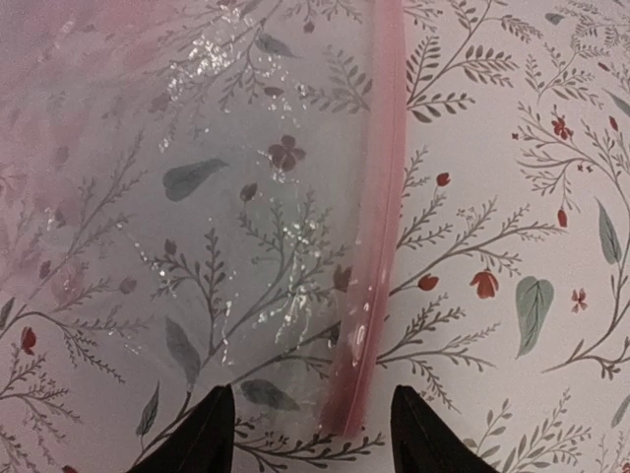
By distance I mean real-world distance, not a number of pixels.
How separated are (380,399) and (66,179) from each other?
0.196m

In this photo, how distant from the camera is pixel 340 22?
0.543ft

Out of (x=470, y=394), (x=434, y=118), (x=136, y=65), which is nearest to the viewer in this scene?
(x=470, y=394)

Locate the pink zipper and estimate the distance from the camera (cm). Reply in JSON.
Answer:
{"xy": [379, 246], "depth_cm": 12.9}

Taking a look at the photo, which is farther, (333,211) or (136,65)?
(136,65)

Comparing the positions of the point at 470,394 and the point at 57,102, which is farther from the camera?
the point at 57,102

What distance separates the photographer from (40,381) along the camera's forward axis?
0.126 metres

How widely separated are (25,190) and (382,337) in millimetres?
224

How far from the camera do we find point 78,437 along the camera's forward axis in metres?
0.117

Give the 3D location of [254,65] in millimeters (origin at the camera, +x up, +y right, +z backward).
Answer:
(88, -30, -162)

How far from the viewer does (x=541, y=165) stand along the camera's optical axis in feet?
0.431

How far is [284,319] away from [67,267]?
118mm

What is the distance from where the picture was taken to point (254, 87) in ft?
0.516

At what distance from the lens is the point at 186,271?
13.4 centimetres

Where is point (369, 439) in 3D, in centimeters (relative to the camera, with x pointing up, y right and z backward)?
(-7.8, 2.2, -10.9)

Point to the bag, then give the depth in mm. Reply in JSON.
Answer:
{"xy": [197, 197], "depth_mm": 143}

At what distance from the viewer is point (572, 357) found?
10.7cm

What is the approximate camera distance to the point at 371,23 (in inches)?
6.44

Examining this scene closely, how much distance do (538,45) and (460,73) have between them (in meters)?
0.071
